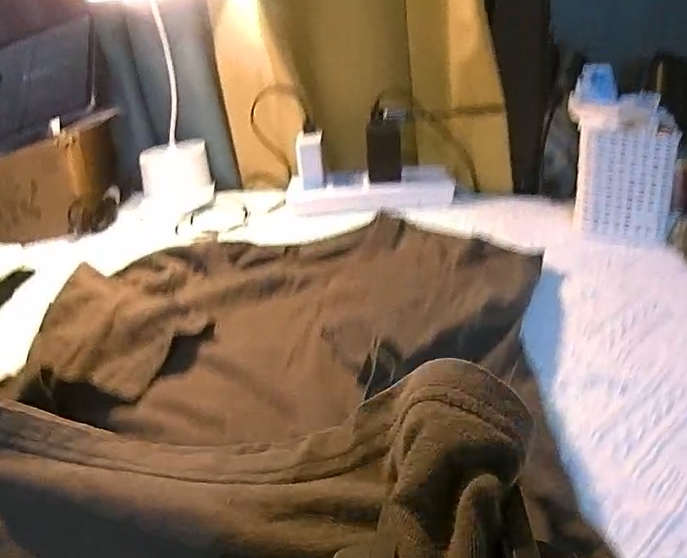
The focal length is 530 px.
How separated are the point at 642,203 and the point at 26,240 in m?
0.759

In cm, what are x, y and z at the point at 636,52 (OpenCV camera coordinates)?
(31.9, -28.1, 51.7)

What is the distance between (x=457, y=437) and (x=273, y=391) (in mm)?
244

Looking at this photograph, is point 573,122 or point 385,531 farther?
point 573,122

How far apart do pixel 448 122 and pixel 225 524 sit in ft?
1.757

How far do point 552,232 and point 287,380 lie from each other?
1.046 feet

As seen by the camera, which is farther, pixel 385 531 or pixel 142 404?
pixel 142 404

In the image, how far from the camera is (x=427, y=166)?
0.649 metres

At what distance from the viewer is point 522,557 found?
79mm

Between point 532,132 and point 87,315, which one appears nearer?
point 87,315

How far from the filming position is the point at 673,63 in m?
0.507

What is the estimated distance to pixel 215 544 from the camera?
0.141 meters

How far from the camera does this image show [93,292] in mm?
453

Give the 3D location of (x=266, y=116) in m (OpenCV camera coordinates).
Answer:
(-0.101, -0.202, 0.642)

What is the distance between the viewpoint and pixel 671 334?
1.120 feet

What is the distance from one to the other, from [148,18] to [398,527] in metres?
0.684

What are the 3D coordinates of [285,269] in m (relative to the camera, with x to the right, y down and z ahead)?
(-0.052, -0.010, 0.476)

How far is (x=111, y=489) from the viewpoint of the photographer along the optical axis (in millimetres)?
160

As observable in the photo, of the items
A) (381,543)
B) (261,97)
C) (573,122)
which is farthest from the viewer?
(261,97)

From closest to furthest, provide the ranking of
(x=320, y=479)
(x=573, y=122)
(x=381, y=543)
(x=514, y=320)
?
(x=381, y=543) → (x=320, y=479) → (x=514, y=320) → (x=573, y=122)

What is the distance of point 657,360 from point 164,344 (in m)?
0.363

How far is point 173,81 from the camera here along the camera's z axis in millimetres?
643

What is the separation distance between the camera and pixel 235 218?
0.629 metres
